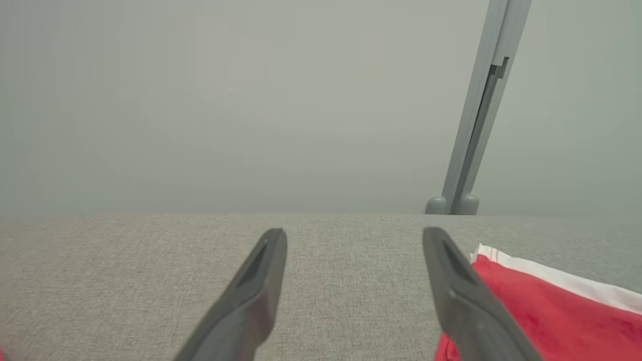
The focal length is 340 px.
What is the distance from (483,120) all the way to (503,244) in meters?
0.361

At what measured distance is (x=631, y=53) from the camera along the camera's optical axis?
0.543m

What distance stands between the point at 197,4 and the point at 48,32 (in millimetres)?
216

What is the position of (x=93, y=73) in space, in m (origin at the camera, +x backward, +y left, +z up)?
(-0.562, 0.337, 0.158)

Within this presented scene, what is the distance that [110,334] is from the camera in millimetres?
218

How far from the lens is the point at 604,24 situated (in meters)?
0.526

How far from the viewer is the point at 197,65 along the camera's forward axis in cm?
55.8

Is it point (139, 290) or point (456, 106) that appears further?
point (456, 106)

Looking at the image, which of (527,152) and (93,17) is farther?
(527,152)

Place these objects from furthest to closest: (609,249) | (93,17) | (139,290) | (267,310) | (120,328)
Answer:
1. (93,17)
2. (609,249)
3. (139,290)
4. (120,328)
5. (267,310)

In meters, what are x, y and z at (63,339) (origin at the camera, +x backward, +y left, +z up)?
(-0.215, 0.157, -0.097)

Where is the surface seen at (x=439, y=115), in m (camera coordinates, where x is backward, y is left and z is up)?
(-0.594, -0.206, 0.114)

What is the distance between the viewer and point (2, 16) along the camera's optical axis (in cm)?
52.5

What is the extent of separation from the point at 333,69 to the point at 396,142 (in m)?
0.165

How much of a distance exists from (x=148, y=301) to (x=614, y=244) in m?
0.435

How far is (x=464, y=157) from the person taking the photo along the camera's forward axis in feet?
2.105

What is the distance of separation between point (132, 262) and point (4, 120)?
48.8cm

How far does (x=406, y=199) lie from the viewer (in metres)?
0.670

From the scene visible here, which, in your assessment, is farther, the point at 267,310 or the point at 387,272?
the point at 387,272

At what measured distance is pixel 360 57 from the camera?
552 millimetres

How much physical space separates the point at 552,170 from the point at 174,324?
717mm

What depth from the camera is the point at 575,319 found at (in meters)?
0.208

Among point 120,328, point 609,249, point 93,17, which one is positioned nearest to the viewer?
point 120,328
